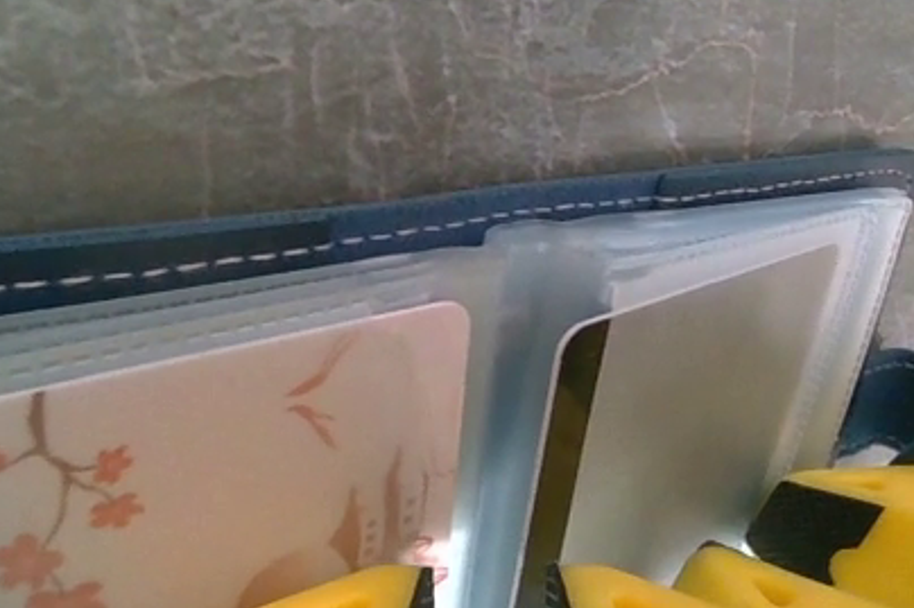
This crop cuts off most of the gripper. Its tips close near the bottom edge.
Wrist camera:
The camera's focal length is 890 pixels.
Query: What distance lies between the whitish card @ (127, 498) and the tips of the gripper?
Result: 39 millimeters.
